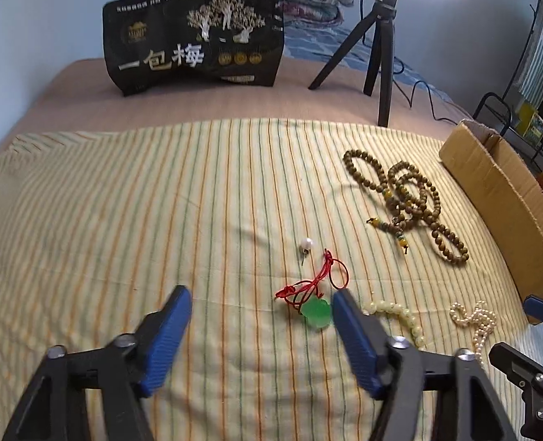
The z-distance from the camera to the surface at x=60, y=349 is 5.6 cm.
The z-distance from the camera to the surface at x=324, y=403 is 10.8 cm.
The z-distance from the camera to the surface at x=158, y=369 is 6.5 cm.
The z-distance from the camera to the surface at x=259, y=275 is 15.0 cm.
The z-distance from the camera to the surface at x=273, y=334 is 12.9 cm.
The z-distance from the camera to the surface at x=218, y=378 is 11.0 cm.
